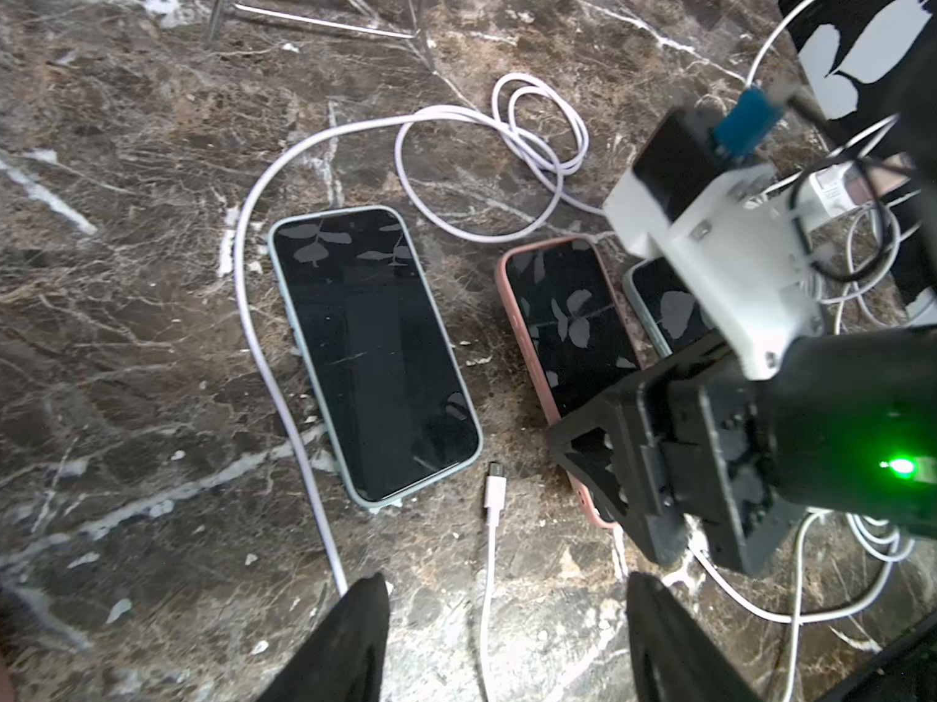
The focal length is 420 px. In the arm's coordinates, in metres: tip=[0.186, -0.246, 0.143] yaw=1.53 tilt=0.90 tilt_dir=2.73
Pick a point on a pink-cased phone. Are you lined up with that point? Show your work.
Pink-cased phone: at (543, 399)
Going straight down, the gripper lands at: (398, 554)
Offset right in the picture ≈ 0.068 m
Offset up in the picture ≈ 0.074 m
Picture right, in the arm's axes = (cos(yaw), sin(yaw)) = (cos(1.53), sin(1.53)) = (0.041, 0.999)
Picture up, in the arm's axes = (-sin(yaw), cos(yaw)) = (-0.999, 0.041)
Move = offset right × picture right + offset up × picture up = 0.068 × (0.041, 0.999) + 0.074 × (-0.999, 0.041) = (-0.071, 0.071) m
Goal = tip + move = (0.186, -0.246) + (-0.071, 0.071) = (0.115, -0.175) m
Distance to move = √((-0.071)² + 0.071²) = 0.100 m
Lined up (within 0.02 m)? 0.100 ≥ 0.02, so no
